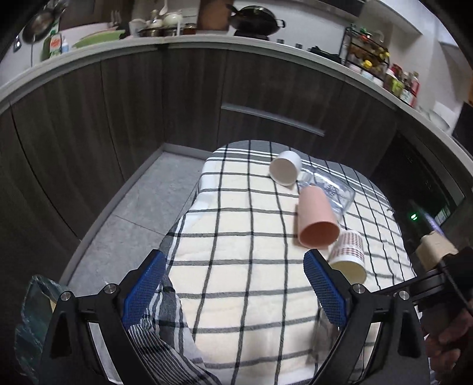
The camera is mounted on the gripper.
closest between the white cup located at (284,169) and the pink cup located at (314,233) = The pink cup
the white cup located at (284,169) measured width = 2.6 inches
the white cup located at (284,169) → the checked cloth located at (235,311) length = 11.9 inches
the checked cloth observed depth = 8.6 inches
